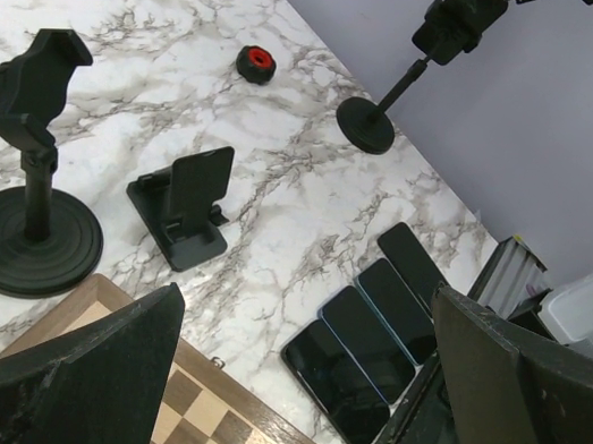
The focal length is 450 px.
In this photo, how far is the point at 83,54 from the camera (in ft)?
0.96

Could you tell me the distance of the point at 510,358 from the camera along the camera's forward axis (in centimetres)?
8.3

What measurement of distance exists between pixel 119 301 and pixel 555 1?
27.50 inches

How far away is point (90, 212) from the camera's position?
1.501ft

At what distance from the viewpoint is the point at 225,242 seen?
0.52m

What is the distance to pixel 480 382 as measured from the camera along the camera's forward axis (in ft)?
0.33

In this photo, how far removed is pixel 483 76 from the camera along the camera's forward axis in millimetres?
731

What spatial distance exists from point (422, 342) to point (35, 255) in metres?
0.46

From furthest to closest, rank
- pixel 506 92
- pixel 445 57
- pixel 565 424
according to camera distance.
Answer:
1. pixel 506 92
2. pixel 445 57
3. pixel 565 424

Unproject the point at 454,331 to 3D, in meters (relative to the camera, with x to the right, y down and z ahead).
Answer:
(0.045, 0.031, 0.122)

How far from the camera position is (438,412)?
1.810 feet

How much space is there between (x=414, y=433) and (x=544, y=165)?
1.646ft

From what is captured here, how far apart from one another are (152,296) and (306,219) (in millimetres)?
477

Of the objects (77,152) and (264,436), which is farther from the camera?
(77,152)

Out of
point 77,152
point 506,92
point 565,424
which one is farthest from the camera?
point 506,92

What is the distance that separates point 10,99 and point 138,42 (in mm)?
405

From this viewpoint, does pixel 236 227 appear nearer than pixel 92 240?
No

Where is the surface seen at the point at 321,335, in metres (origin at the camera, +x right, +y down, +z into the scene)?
(0.030, 0.135, 0.518)

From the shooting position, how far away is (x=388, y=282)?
60.8cm

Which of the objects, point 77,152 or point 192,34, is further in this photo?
point 192,34

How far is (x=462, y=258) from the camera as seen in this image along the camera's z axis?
2.374 feet

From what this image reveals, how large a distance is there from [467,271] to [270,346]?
0.39 meters

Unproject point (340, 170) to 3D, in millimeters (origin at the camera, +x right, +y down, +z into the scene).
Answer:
(69, -79, 686)
